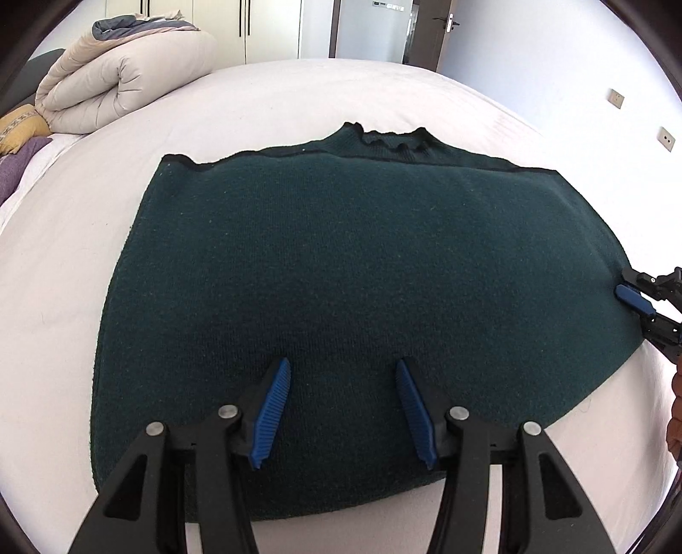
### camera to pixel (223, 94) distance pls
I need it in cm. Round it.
Looks like 37 cm.

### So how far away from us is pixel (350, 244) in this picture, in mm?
I'd say 130 mm.

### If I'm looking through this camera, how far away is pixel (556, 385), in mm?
It's 99 mm away.

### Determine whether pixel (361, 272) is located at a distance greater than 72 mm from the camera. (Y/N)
Y

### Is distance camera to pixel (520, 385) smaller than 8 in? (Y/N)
Y

